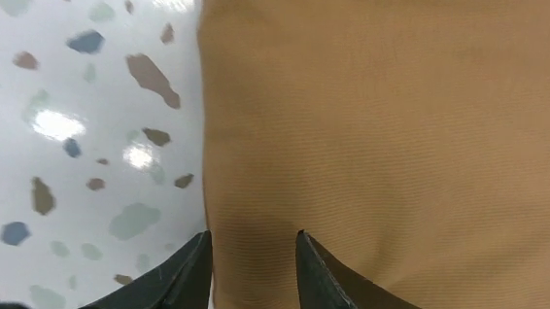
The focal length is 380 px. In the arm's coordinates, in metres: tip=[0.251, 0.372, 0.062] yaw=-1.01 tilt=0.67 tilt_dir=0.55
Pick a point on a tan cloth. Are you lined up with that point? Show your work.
Tan cloth: pixel (381, 92)
Where the gripper would land, going straight down: (253, 232)
Gap right in the image ≈ 0.053 m
Gap up in the image ≈ 0.058 m
Image right, in the arm's axes = (cos(yaw), sin(yaw)) = (cos(-1.01), sin(-1.01)) = (0.532, -0.847)
Image up, in the arm's axes = (-sin(yaw), cos(yaw)) = (0.847, 0.532)
Move = gap right · image right + gap up · image up = 0.053 · (0.532, -0.847) + 0.058 · (0.847, 0.532) = (0.077, -0.014) m
New position = tip + move = (0.251, 0.372) + (0.077, -0.014) = (0.328, 0.358) m
Distance to move = √(0.077² + (-0.014)²) = 0.078 m
Lined up (within 0.02 m)? 0.078 ≥ 0.02, so no
